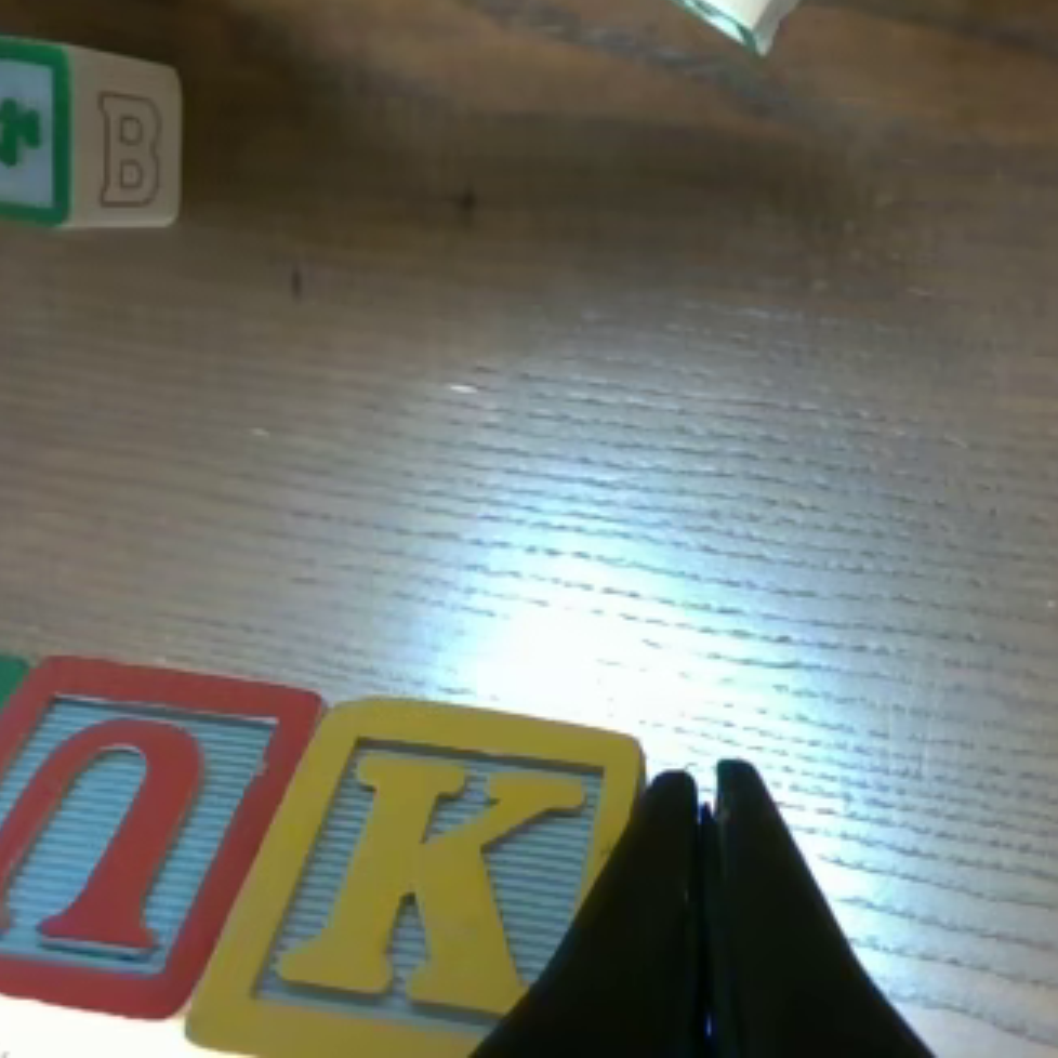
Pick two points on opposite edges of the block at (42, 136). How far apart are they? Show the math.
Actual span: about 2.9 cm
Edge pixels: (31, 223), (55, 43)
Span in the image = sqrt((55 - 31)^2 + (223 - 43)^2) = 182 px
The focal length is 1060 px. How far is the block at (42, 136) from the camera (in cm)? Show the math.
Depth = focal length * actual span / span in the image = 1060 * 2.9 / 182 = 16.9 cm
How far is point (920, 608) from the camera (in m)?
0.198
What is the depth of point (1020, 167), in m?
0.178
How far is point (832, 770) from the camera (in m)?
0.209
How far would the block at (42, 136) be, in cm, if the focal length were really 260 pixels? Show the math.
Depth = focal length * actual span / span in the image = 260 * 2.9 / 182 = 4.1 cm
